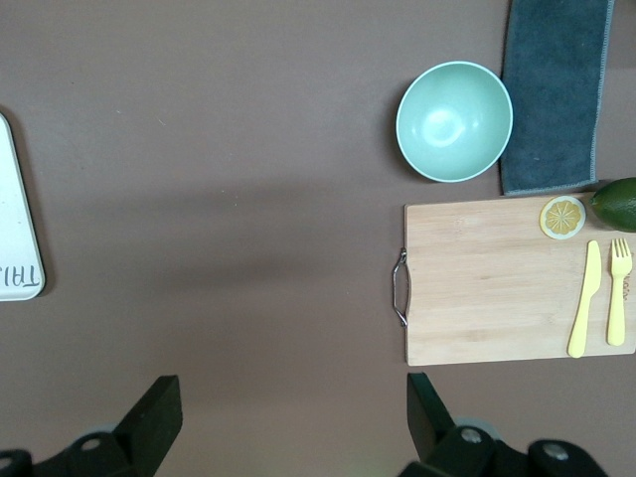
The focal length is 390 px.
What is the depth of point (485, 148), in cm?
46.1
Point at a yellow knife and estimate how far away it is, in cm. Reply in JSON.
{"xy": [592, 263], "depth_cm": 51.8}
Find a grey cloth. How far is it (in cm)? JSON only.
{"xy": [557, 37], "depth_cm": 45.8}
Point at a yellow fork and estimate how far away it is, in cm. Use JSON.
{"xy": [621, 255], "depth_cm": 51.1}
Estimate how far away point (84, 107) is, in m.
0.485
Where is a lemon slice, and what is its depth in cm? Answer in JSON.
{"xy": [561, 219], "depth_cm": 50.2}
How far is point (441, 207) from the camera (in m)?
0.502
